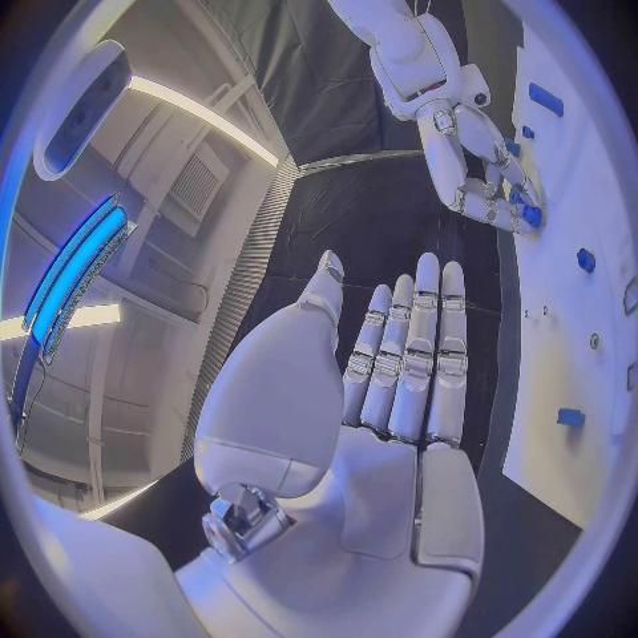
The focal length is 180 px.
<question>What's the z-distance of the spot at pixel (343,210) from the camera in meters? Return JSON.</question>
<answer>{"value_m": 1.02}</answer>
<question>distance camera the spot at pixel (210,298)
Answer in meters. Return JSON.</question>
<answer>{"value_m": 1.69}</answer>
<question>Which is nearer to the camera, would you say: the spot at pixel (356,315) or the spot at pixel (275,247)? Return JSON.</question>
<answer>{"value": "spot at pixel (356,315)"}</answer>
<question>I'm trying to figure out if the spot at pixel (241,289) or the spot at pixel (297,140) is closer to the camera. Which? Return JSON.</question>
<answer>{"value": "spot at pixel (297,140)"}</answer>
